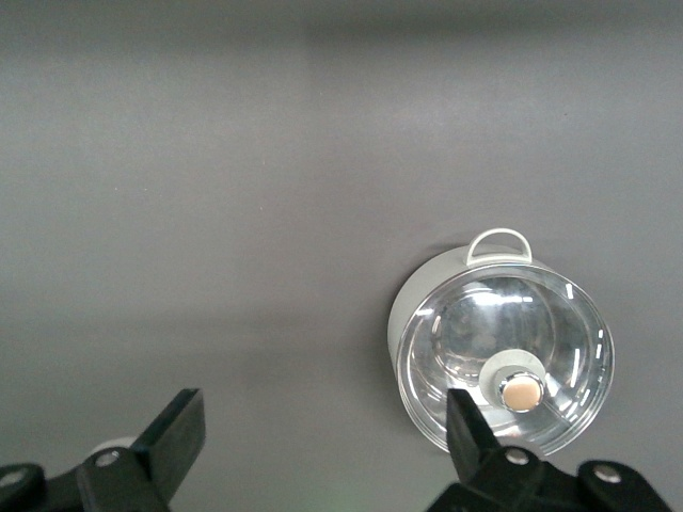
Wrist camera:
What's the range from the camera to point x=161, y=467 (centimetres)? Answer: About 12.0 centimetres
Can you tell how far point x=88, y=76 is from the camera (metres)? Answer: About 0.549 metres
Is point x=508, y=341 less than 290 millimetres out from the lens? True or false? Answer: False
